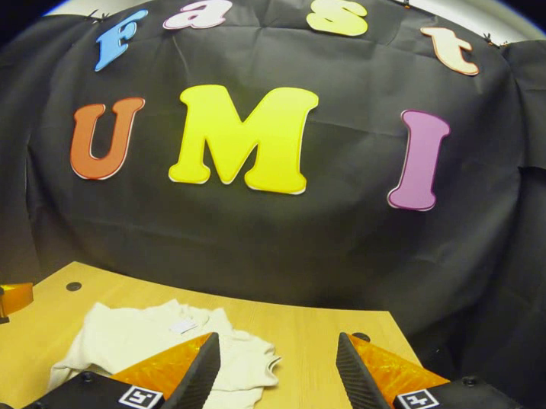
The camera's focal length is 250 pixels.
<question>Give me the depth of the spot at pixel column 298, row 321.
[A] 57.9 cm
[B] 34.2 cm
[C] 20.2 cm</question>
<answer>A</answer>
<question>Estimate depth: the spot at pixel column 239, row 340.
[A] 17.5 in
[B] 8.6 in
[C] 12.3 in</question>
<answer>A</answer>
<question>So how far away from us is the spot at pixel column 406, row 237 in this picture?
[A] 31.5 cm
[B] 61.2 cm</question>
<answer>B</answer>
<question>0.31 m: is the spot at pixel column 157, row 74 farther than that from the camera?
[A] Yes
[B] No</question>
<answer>A</answer>
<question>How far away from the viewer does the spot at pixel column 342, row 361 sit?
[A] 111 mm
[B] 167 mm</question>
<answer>A</answer>
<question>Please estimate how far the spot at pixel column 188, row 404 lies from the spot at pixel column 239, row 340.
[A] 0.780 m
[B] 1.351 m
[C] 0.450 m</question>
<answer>C</answer>
